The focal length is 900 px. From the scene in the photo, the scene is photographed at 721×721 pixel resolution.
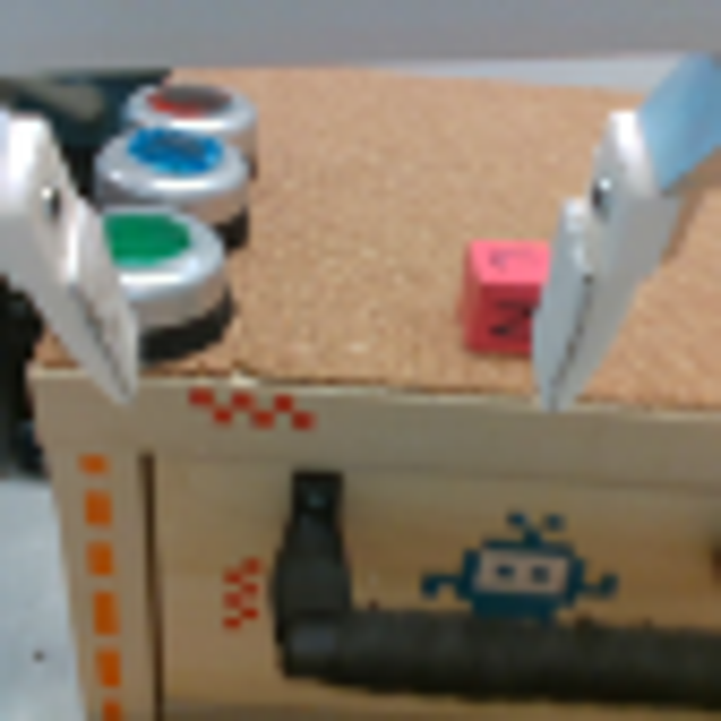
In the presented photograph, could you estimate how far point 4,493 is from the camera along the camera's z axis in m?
0.875

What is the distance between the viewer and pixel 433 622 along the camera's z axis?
348 millimetres

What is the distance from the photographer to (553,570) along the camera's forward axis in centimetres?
41.7

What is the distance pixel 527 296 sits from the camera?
1.193 feet

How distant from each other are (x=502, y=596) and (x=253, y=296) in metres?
0.182

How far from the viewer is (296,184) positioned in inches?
19.80

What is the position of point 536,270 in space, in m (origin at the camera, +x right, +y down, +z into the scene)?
(0.068, -0.037, 0.368)

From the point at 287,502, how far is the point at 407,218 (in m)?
0.173

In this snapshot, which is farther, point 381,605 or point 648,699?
point 381,605

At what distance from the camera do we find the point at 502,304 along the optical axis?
36.6 centimetres

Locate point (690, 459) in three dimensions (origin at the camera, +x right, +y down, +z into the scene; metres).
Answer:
(0.134, 0.041, 0.377)

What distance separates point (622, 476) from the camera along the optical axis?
0.383 meters

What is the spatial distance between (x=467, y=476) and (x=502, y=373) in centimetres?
4.8

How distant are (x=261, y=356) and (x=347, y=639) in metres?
0.114

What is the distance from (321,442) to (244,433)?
1.24 inches

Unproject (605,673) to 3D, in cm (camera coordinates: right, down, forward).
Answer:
(8.8, 11.7, 33.9)

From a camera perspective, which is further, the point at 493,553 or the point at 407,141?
the point at 407,141

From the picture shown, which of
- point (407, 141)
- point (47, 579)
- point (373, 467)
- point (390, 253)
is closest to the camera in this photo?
point (373, 467)

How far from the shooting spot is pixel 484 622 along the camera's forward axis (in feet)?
1.155

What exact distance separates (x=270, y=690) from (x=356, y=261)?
8.83 inches

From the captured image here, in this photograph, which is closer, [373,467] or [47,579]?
[373,467]

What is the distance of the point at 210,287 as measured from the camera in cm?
35.2

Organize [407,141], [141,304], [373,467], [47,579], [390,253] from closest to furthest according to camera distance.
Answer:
[141,304], [373,467], [390,253], [407,141], [47,579]
